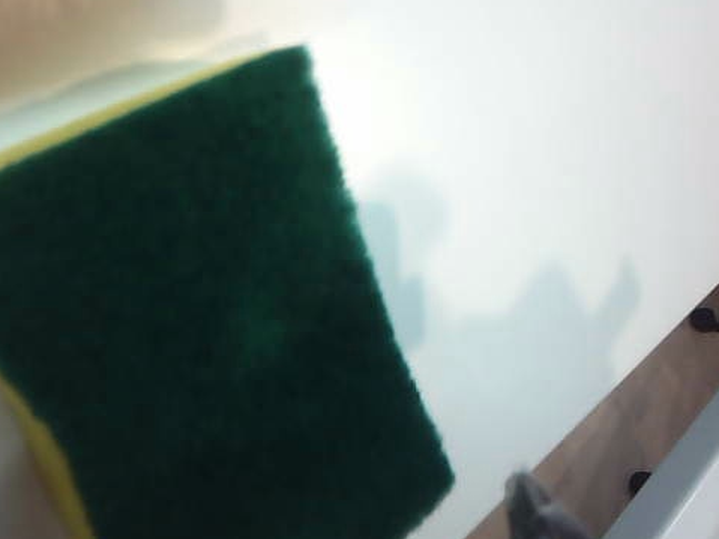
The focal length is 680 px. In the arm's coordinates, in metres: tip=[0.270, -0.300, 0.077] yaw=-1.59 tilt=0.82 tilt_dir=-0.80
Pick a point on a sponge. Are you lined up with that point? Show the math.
Sponge: at (192, 344)
Spot straight below the gripper: (177, 460)
Error right in the picture ≈ 0.002 m
Error up in the picture ≈ 0.019 m
Picture right, in the arm's axes = (cos(yaw), sin(yaw)) = (cos(-1.59), sin(-1.59)) = (-0.019, -1.000)
Picture up, in the arm's axes = (-sin(yaw), cos(yaw)) = (1.000, -0.019)
Move = error right × picture right + error up × picture up = 0.002 × (-0.019, -1.000) + 0.019 × (1.000, -0.019) = (0.019, -0.002) m
Goal = tip + move = (0.270, -0.300) + (0.019, -0.002) = (0.289, -0.302) m
Length of the move = √(0.019² + (-0.002)²) = 0.019 m
Lined up (within 0.02 m)? 0.019 < 0.02, so yes
